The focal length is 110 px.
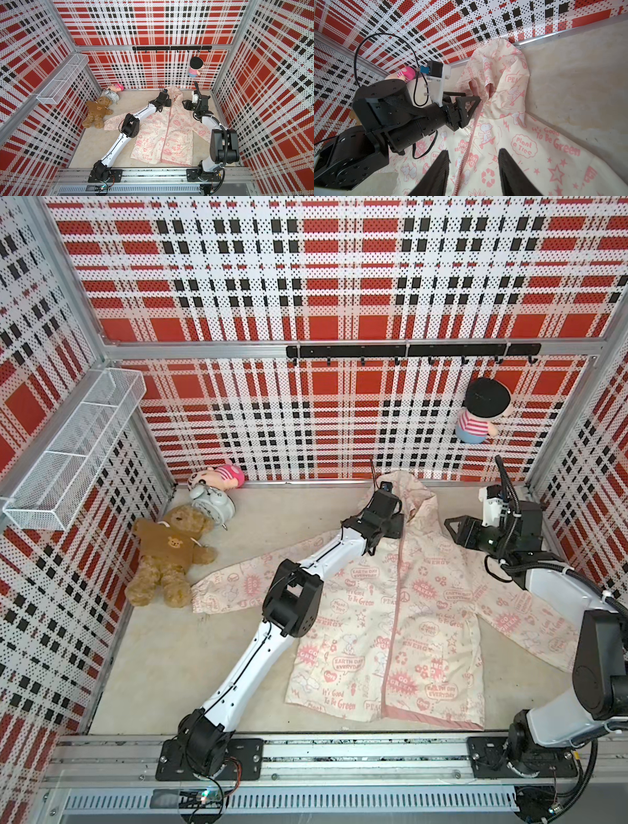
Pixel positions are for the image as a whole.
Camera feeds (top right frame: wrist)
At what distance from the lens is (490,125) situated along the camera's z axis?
0.848 feet

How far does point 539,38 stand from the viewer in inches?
13.31

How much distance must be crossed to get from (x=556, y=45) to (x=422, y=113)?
357 mm

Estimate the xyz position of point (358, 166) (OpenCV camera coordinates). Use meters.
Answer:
(-0.175, 0.101, 0.169)

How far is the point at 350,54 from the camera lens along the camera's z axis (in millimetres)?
611

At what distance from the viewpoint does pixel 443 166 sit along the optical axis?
0.080 metres

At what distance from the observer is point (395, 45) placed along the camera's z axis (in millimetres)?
530

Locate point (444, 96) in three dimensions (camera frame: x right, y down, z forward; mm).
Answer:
(-68, 1, 270)

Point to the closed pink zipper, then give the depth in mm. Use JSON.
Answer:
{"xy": [469, 140], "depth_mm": 275}

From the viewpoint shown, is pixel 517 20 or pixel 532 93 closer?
pixel 532 93

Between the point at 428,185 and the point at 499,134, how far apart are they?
20.3 cm

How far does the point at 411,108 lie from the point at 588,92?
1.077 feet

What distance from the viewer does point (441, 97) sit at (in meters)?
0.247

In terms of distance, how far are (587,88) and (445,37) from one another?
458mm

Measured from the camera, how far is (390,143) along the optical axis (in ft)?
0.653

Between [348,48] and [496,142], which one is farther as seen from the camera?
[348,48]

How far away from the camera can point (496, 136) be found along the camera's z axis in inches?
9.58

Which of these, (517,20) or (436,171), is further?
(517,20)
